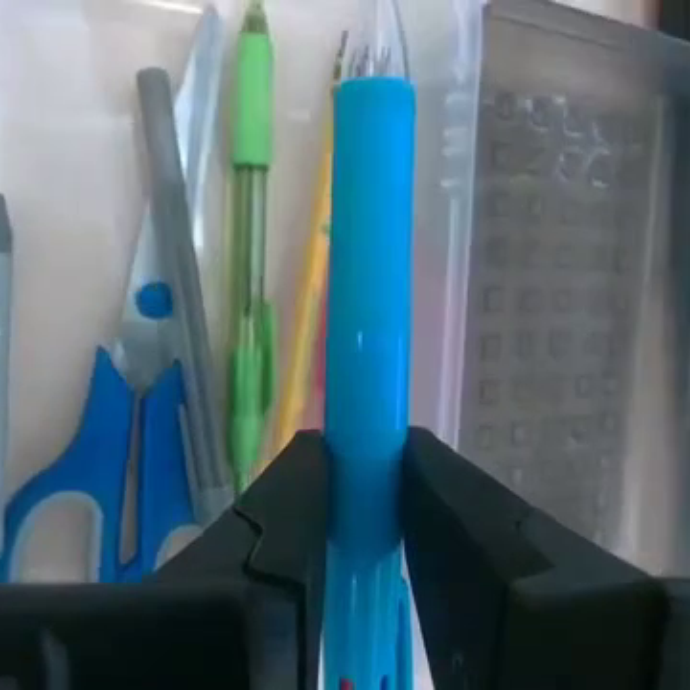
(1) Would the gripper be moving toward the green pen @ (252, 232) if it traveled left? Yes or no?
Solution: Yes
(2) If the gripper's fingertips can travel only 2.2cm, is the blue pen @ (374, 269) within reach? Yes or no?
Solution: No
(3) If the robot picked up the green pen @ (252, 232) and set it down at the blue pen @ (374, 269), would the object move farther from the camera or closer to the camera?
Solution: Closer
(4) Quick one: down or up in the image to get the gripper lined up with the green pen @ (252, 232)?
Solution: Up
